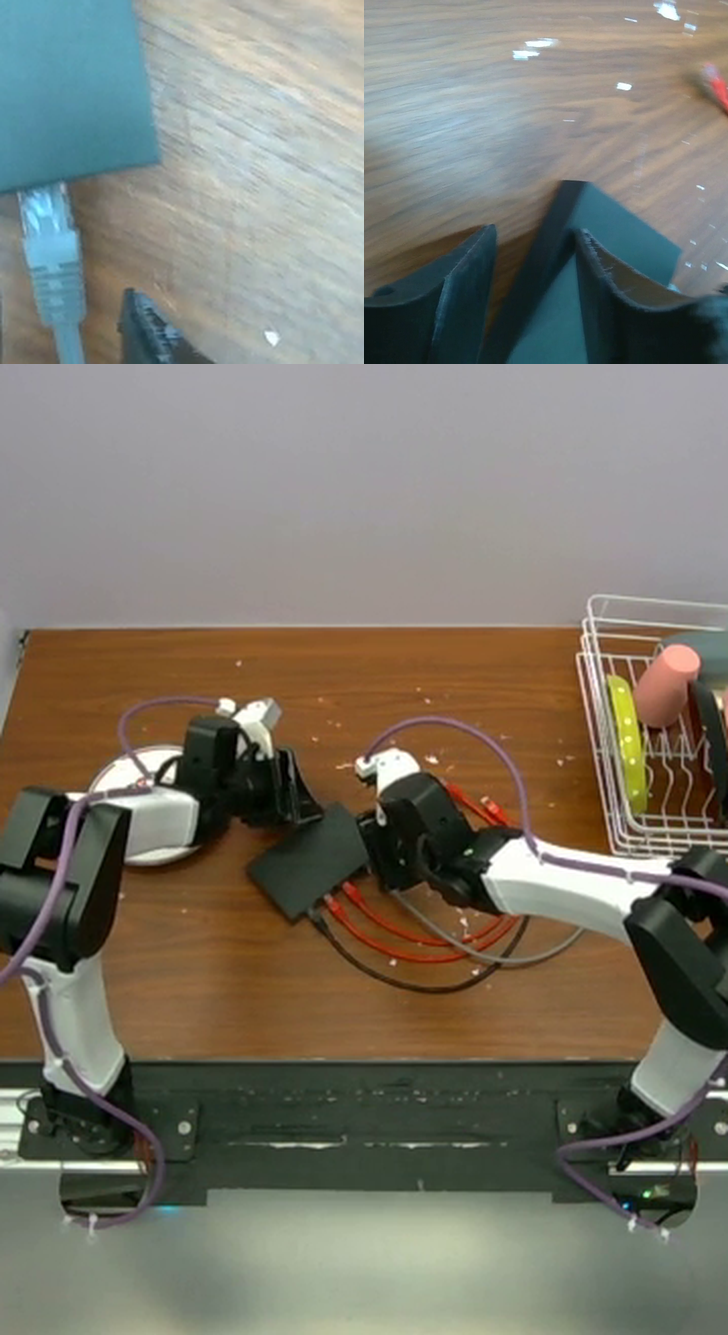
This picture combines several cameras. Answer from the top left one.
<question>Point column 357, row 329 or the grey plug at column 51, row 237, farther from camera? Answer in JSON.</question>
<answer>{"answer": "point column 357, row 329"}</answer>
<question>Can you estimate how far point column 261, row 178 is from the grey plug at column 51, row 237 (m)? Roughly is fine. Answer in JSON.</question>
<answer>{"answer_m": 0.06}</answer>
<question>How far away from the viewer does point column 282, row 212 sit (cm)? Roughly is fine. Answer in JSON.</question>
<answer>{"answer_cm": 19}</answer>
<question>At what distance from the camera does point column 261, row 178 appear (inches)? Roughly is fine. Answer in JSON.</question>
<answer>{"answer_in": 8}</answer>
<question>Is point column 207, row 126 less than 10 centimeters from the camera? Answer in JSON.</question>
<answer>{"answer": false}</answer>
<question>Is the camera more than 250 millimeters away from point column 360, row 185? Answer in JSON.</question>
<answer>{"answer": false}</answer>
